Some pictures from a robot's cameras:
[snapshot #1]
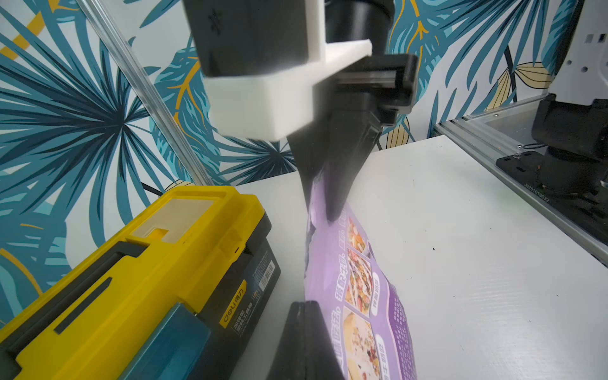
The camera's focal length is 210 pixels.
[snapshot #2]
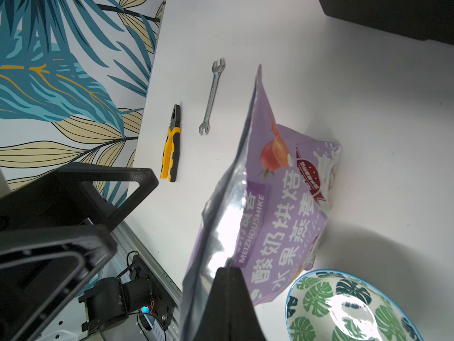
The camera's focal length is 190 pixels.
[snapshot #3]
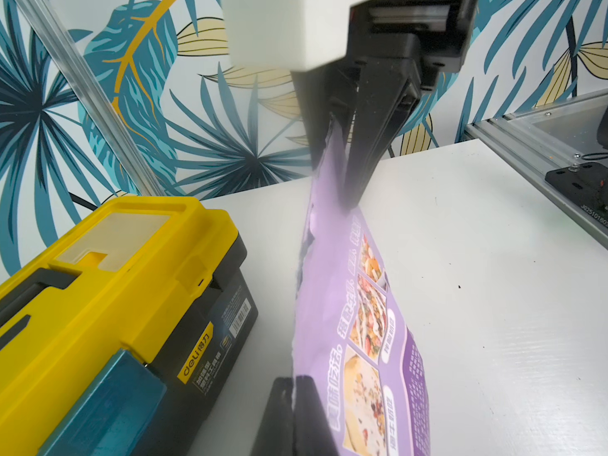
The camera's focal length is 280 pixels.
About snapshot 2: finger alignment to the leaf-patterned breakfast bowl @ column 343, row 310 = Right: 14 cm, then down: 17 cm
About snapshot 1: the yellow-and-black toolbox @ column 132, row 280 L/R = Left
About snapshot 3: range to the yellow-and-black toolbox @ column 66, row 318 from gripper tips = 19 cm
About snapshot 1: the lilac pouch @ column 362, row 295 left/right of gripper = Right
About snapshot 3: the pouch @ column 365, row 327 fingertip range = 7 cm
